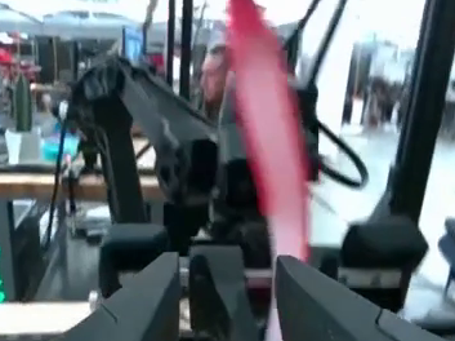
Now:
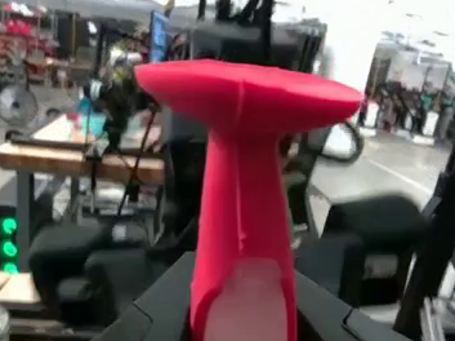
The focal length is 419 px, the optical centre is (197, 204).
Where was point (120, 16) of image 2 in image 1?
[100, 36]
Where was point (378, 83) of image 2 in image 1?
[360, 80]
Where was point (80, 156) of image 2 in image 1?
[55, 179]
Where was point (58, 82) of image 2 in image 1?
[43, 106]
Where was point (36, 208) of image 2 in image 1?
[20, 235]
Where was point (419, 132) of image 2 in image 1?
hidden
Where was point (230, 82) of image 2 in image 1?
moved
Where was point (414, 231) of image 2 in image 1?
moved
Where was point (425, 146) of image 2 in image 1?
hidden
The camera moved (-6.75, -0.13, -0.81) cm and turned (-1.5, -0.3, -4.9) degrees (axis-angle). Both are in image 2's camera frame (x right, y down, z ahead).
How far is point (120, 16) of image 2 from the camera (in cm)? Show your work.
In image 1: (100, 36)
Lens distortion: small
Without the rotation = (100, 36) rotated by (1.5, 0.3, 4.9) degrees = (117, 16)
Disparity in x = 117 - 120 = -3 px, too small to triangulate
Estimated depth ≈ 520.1 cm
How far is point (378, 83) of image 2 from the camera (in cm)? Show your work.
In image 1: (360, 80)
Lens distortion: small
Without the rotation = (360, 80) rotated by (1.5, 0.3, 4.9) degrees = (374, 82)
Disparity in x = 374 - 378 = -4 px, too small to triangulate
Estimated depth ≈ 524.2 cm
